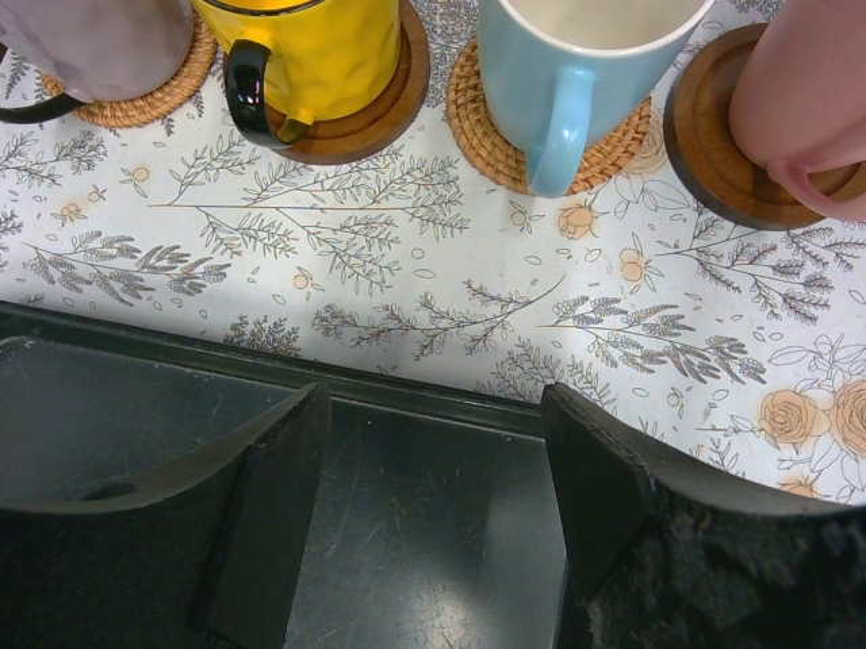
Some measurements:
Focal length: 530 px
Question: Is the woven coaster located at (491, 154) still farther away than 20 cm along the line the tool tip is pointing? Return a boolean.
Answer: false

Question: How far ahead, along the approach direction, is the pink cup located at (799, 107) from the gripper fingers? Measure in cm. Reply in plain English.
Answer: Projected onto the approach axis, the distance from the fingertips to the pink cup located at (799, 107) comes to 12.7 cm.

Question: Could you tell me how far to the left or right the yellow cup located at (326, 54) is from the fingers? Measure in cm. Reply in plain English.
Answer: The off-center distance of the yellow cup located at (326, 54) from the gripper centerline is 4.6 cm left.

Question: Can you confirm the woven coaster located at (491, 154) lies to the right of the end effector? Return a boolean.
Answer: true

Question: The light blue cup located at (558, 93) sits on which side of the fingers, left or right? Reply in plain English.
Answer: The light blue cup located at (558, 93) lies to the gripper's right.

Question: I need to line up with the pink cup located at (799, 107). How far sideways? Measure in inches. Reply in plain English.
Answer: In the left-right direction, the pink cup located at (799, 107) is displaced from the claw by 5.8 in right.

